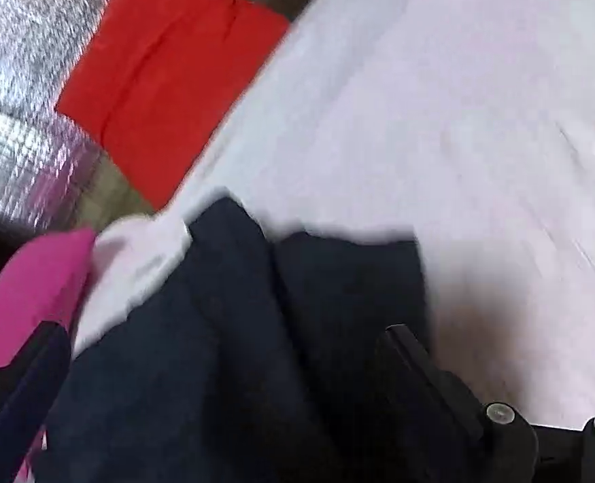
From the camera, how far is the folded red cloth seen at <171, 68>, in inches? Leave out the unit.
24.9

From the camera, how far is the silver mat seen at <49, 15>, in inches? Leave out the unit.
25.1

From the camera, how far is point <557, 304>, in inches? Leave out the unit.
6.2

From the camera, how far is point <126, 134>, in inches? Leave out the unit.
27.1

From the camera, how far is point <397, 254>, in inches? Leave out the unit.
9.0

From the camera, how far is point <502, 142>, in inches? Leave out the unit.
8.2

